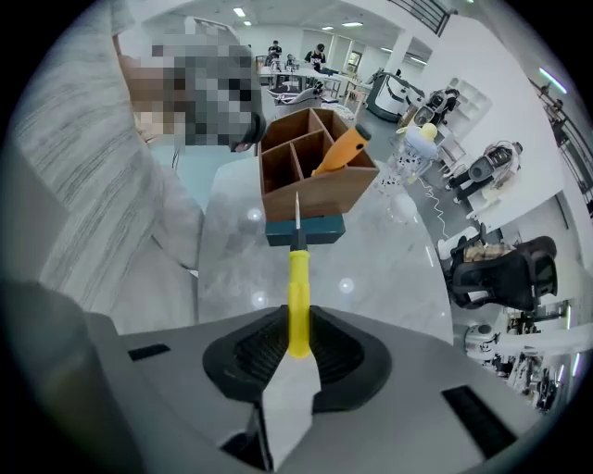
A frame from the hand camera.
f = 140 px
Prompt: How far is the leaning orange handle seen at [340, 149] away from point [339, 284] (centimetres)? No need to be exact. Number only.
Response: 25

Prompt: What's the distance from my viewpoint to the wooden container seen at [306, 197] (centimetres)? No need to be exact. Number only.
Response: 20

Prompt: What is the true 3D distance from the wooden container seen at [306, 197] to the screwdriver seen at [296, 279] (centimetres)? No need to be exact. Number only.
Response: 12

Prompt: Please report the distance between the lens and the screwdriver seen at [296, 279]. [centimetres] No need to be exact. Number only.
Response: 12

